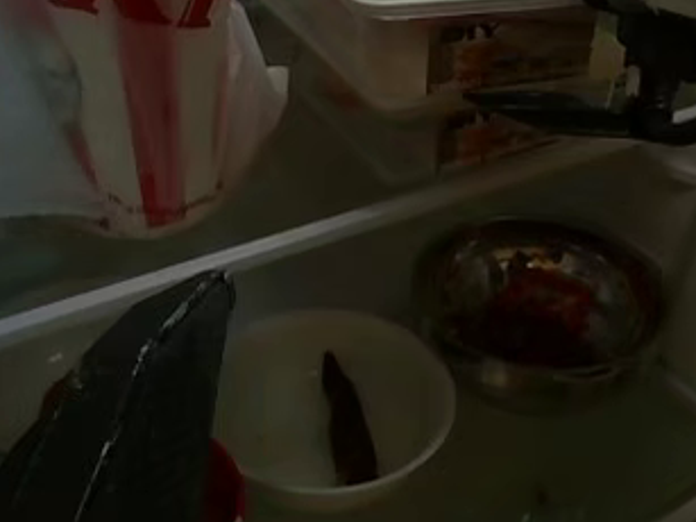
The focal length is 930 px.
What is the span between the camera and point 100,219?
0.40 m

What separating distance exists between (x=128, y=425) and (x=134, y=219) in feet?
1.06

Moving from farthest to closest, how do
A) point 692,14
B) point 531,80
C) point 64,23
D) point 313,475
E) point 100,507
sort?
point 313,475, point 531,80, point 64,23, point 692,14, point 100,507

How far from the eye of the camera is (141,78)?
363mm

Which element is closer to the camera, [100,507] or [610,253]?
[100,507]

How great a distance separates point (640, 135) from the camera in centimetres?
33.4

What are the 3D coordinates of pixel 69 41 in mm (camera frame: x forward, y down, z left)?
(351, -83, 103)

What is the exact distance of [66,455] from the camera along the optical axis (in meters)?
0.08

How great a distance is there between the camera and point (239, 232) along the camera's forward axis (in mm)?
422

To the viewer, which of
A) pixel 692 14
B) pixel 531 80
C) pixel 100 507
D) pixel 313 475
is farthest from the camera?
pixel 313 475

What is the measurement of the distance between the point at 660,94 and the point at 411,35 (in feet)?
0.40

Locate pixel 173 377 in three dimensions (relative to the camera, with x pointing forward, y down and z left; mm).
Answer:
(91, 11, 16)

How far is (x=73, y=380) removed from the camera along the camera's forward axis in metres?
0.09

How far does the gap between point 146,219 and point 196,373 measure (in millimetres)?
310

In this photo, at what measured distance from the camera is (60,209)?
0.38 meters

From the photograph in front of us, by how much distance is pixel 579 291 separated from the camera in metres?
0.66

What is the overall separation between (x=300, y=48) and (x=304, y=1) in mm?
47

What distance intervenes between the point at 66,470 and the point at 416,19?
0.34m

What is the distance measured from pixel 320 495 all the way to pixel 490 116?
229 millimetres

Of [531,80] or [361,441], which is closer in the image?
[531,80]

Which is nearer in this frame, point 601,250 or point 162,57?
point 162,57

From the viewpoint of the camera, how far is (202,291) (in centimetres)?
10.3

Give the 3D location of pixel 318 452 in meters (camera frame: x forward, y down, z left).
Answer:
(0.589, 0.118, 0.017)
